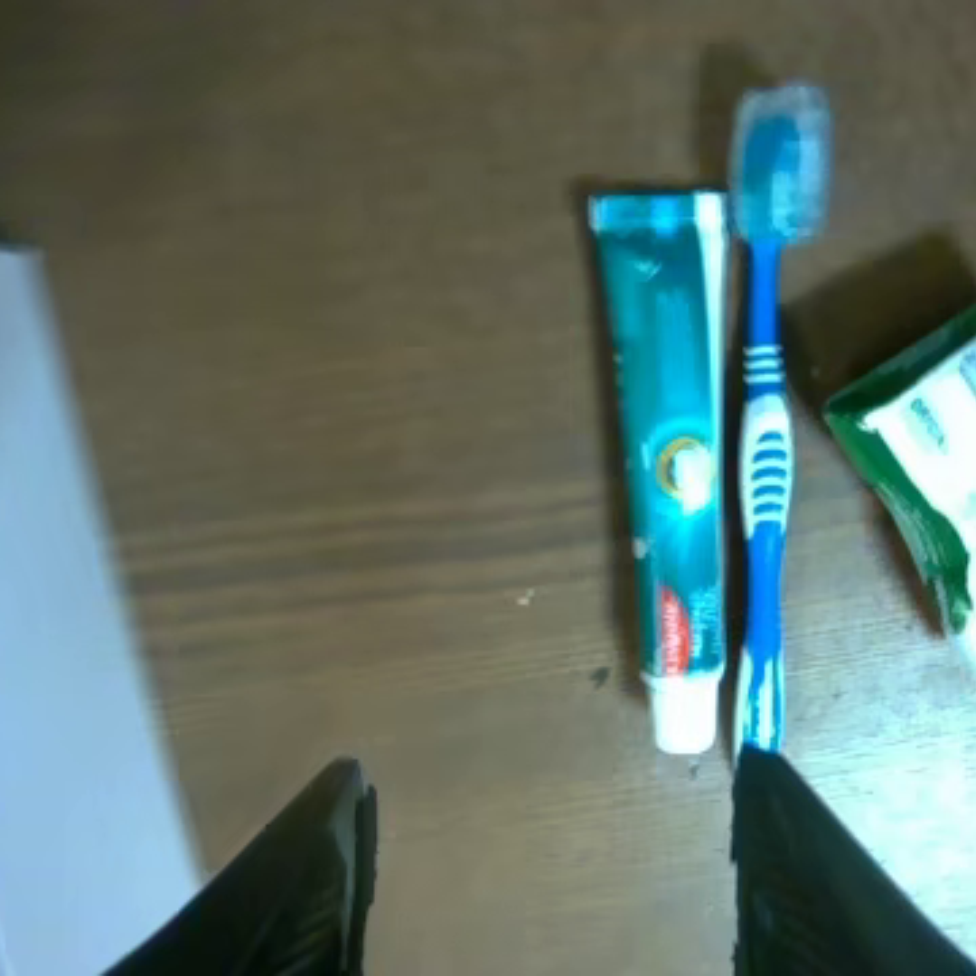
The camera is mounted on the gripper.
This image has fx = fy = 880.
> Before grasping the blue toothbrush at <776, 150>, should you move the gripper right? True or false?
True
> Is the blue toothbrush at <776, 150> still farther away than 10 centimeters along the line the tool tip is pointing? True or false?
True
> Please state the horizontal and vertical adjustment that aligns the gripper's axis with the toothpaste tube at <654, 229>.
Right 3.3 centimeters, then up 3.8 centimeters
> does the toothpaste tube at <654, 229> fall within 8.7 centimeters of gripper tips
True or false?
False
